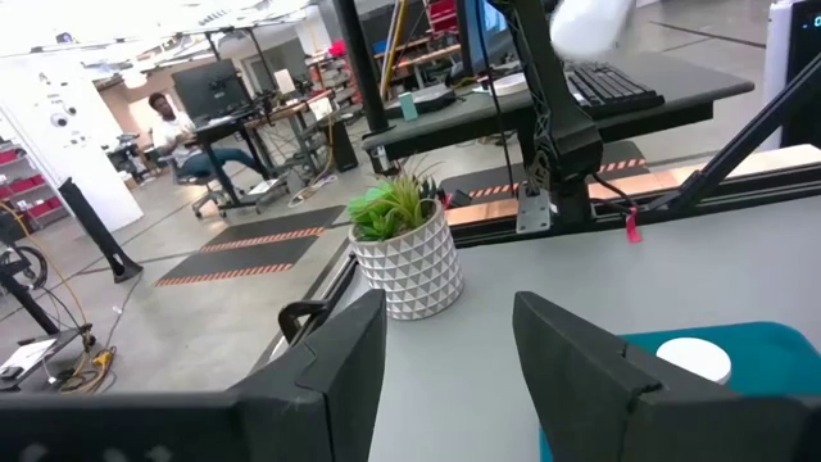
Ignoring left-right and up-down, how far ahead of the fingers along the approach axis is the white patterned pot near (411, 268), in centimetres? Leave out the unit. 36.6
is the white patterned pot near (411, 268) on the gripper's right side
(Y/N) N
